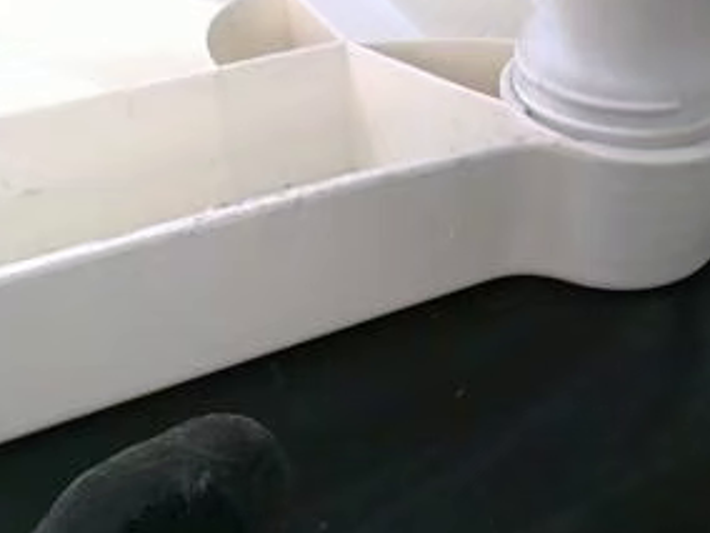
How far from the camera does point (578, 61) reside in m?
0.19

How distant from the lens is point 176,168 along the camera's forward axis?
0.679ft

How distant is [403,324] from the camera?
0.691ft

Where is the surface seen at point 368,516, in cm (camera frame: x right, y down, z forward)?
(0.2, 4.3, 17.4)

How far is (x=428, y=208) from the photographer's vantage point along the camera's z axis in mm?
192

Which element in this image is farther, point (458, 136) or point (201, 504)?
point (458, 136)

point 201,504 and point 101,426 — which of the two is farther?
point 101,426

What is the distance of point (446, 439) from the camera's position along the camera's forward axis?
186 millimetres

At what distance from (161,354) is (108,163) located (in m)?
0.04

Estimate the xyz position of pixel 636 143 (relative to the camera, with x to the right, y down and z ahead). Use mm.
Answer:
(53, -23, 187)

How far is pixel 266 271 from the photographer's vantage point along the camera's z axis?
188 millimetres

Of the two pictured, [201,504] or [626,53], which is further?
[626,53]

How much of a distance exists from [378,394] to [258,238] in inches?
1.49

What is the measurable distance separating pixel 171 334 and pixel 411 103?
6.9 cm

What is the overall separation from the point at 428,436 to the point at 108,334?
59 mm

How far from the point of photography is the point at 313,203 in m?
0.18

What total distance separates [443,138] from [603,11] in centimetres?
4.6

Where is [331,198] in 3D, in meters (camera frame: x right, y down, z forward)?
(-0.004, -0.012, 0.182)

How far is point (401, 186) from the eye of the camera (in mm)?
186

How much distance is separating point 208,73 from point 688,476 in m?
0.12

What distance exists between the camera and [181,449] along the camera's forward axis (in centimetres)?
8.8
